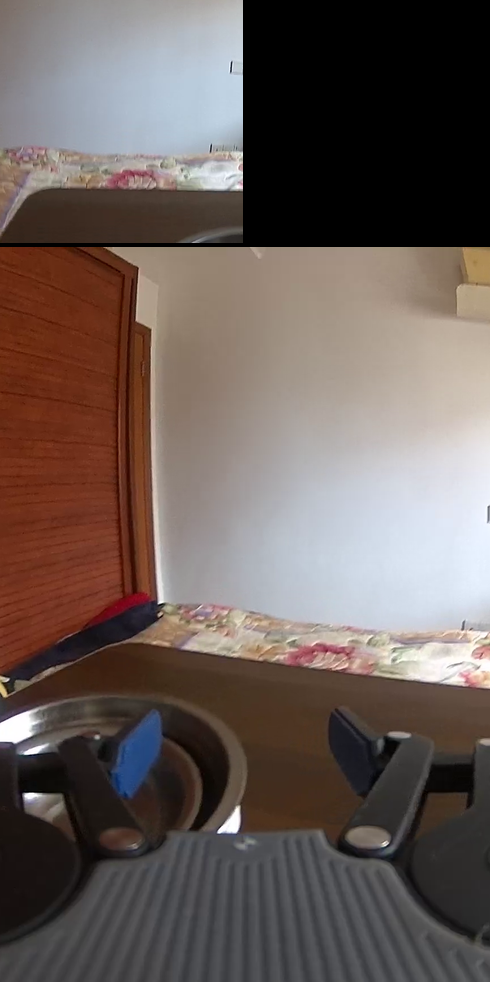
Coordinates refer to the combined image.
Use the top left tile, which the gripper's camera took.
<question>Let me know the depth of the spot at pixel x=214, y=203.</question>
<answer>0.483 metres</answer>
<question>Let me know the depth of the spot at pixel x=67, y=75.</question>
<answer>2.213 metres</answer>
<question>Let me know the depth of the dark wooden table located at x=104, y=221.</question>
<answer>0.434 metres</answer>
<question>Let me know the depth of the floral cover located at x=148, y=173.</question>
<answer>1.321 metres</answer>
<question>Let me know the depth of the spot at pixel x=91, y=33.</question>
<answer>2.155 metres</answer>
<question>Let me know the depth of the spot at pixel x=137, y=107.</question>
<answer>2.236 metres</answer>
